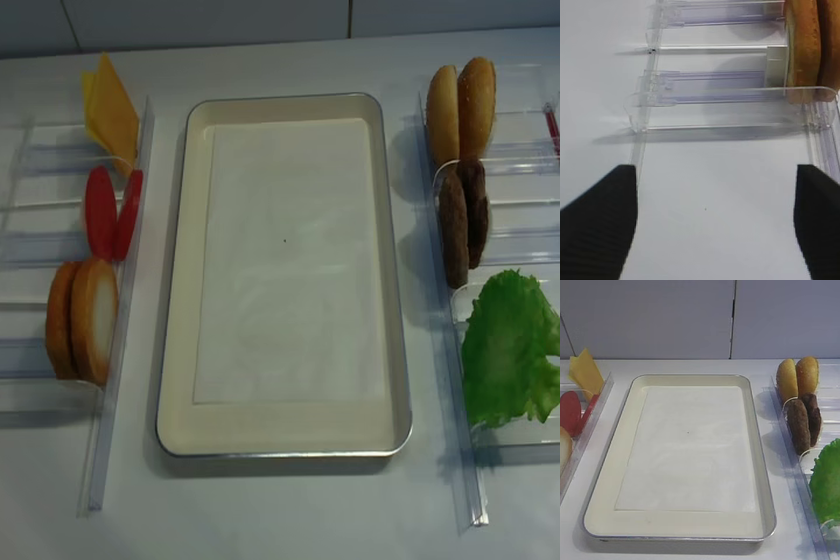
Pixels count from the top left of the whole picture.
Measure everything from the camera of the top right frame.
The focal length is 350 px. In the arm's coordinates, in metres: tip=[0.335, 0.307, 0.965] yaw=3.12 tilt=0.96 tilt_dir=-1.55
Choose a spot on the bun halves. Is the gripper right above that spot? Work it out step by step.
Bun halves: pixel (817, 39)
Going straight down, the gripper lands at: (729, 269)
Error right in the picture ≈ 0.071 m
Error up in the picture ≈ 0.141 m
Picture right, in the arm's axes = (cos(yaw), sin(yaw)) = (cos(3.12), sin(3.12)) = (-1.000, 0.022)
Picture up, in the arm's axes = (-sin(yaw), cos(yaw)) = (-0.022, -1.000)
Move = error right × picture right + error up × picture up = 0.071 × (-1.000, 0.022) + 0.141 × (-0.022, -1.000) = (-0.074, -0.139) m
Goal = tip + move = (0.335, 0.307) + (-0.074, -0.139) = (0.261, 0.168) m
Length of the move = √((-0.074)² + (-0.139)²) = 0.157 m
Lined up (within 0.02 m)? 0.157 ≥ 0.02, so no
